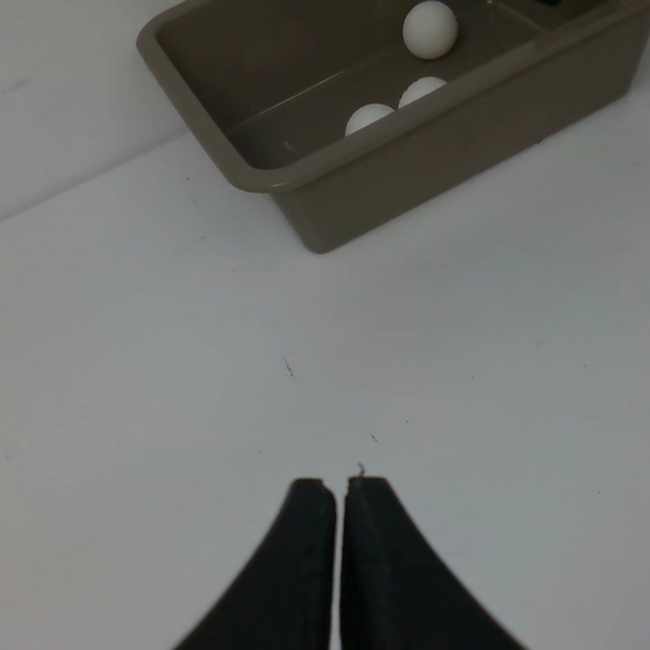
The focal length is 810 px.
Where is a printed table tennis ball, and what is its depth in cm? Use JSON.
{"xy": [435, 34], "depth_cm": 58.5}
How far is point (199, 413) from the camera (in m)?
0.452
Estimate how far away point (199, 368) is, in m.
0.473
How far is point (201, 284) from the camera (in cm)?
51.7
